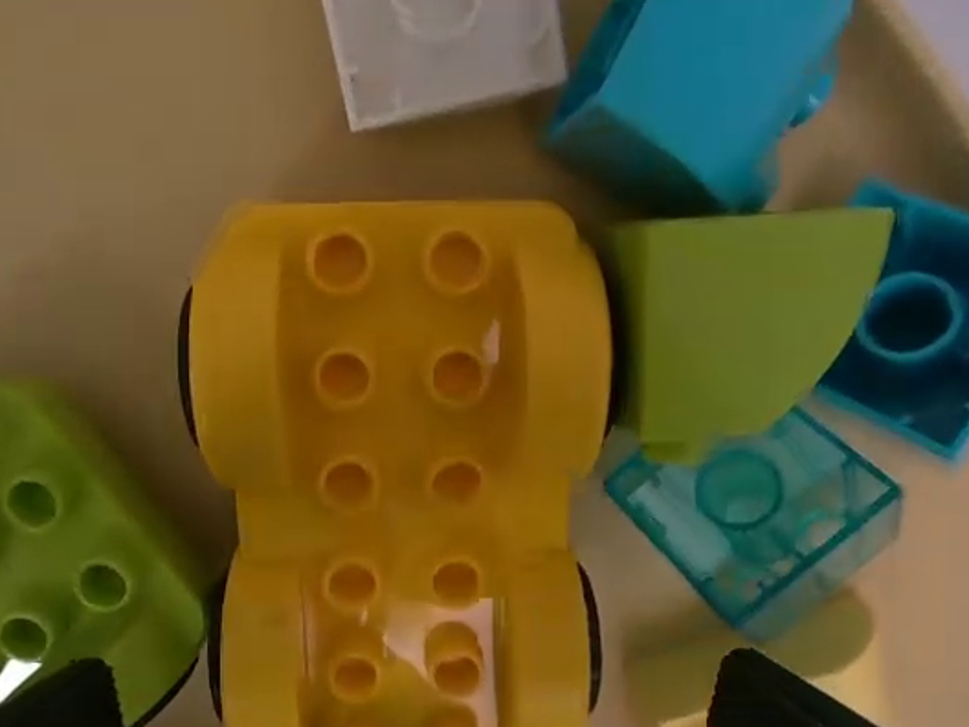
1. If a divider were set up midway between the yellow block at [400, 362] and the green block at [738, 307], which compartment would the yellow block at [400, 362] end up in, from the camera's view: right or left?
left
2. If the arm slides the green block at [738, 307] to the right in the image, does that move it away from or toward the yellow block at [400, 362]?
away from
